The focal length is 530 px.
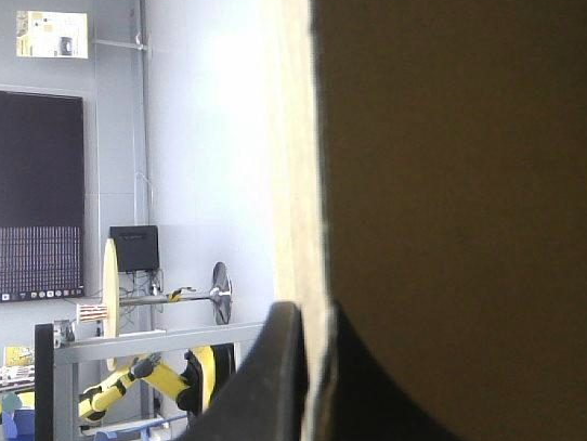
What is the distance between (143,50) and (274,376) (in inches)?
255.53

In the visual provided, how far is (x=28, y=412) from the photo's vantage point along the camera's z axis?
2.354 metres

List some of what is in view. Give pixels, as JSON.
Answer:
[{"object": "board", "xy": [482, 182]}]

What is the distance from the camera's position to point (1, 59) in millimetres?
5461

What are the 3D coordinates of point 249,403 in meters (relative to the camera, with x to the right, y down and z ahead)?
(-0.006, 0.026, 0.078)

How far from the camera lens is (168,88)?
537.9cm

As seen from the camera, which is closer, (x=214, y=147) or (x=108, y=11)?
(x=214, y=147)

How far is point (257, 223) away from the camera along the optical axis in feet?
11.961

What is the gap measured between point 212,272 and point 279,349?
4.434 meters

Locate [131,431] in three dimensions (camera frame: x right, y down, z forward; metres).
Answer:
(-1.530, 1.998, 5.230)

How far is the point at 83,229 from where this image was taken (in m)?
5.637

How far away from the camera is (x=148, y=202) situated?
5.980 m

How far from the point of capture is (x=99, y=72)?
5.851 m

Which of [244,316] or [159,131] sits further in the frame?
[159,131]

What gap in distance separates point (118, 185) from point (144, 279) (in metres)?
1.047

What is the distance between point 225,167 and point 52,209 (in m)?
2.376

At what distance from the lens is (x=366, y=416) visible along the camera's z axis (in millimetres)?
74

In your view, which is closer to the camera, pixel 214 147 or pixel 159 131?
pixel 214 147
